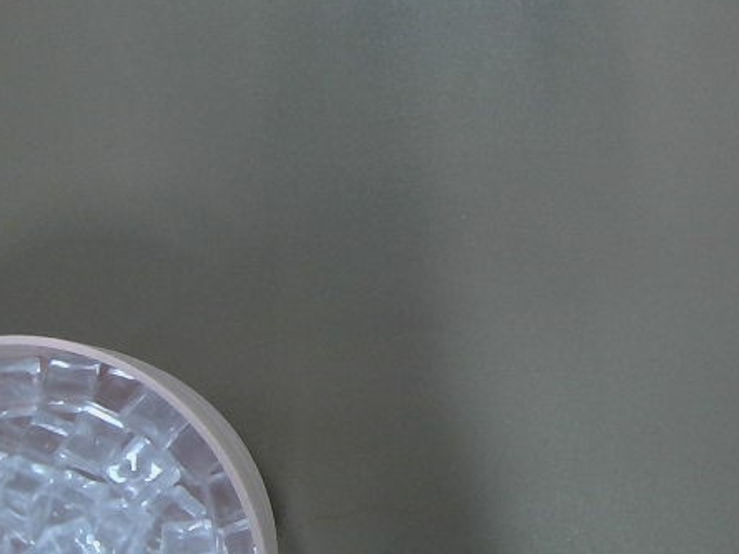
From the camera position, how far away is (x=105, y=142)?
40.5 centimetres

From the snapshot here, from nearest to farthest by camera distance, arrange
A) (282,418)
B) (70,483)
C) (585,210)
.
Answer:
(70,483) → (585,210) → (282,418)

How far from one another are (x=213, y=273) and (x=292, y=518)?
0.129 m

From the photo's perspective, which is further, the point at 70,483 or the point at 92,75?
the point at 92,75

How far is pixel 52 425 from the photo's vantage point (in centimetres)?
34.7

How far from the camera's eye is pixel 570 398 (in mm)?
369

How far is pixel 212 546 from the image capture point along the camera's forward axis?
34.0cm

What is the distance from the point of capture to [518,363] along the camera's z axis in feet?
1.222

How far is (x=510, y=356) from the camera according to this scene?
37.3 centimetres

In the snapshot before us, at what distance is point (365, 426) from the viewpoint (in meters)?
0.385

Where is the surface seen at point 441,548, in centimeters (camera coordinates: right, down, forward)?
(3.6, 13.4, 37.9)

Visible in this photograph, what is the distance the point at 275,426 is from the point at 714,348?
21.9 centimetres

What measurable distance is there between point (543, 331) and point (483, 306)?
0.032 m

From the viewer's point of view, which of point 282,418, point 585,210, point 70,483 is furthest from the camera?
point 282,418

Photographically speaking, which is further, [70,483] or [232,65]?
[232,65]

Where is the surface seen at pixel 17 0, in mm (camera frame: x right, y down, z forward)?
(-182, -144, 412)

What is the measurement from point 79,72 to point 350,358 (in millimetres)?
203

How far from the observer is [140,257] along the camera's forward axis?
402mm

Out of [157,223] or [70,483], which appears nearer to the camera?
[70,483]

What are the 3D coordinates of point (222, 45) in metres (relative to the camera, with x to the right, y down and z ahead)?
(-0.074, -0.117, 0.395)

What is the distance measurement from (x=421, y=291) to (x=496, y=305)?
3.7 centimetres

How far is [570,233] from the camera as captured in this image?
1.208 ft

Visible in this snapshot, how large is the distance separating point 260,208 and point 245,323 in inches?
2.30
